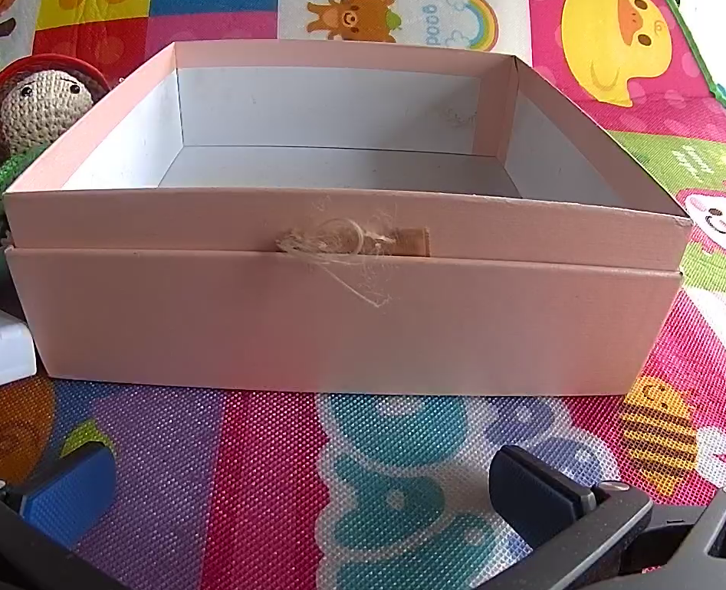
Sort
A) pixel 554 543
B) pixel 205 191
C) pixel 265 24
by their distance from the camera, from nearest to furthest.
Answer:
1. pixel 554 543
2. pixel 205 191
3. pixel 265 24

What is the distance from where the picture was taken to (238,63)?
29.5 cm

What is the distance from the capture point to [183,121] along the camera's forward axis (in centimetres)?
31.0

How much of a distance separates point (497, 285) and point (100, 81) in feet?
0.81

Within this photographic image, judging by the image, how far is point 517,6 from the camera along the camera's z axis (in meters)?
0.42

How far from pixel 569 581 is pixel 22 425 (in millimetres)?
160

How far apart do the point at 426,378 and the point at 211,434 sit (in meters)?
0.07

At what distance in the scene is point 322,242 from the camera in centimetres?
14.3

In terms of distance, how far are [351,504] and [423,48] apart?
24.7 cm

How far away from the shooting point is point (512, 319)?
6.24 inches

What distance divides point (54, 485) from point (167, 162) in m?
0.23

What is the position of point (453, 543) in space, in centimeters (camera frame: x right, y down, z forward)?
(2.5, 6.4, 13.8)

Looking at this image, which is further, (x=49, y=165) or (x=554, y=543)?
(x=49, y=165)

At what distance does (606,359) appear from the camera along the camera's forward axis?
0.557ft

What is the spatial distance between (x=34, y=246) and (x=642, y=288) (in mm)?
175

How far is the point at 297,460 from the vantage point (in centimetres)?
15.6

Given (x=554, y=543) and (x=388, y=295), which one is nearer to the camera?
(x=554, y=543)

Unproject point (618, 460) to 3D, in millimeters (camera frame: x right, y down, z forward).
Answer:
(81, 51, 162)

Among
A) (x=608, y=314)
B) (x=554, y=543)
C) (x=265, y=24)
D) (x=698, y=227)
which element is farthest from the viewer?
(x=265, y=24)

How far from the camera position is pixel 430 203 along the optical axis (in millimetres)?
139

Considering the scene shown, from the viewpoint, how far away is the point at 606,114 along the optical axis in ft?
1.35

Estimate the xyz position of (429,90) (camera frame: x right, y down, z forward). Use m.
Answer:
(0.040, -0.116, 0.310)
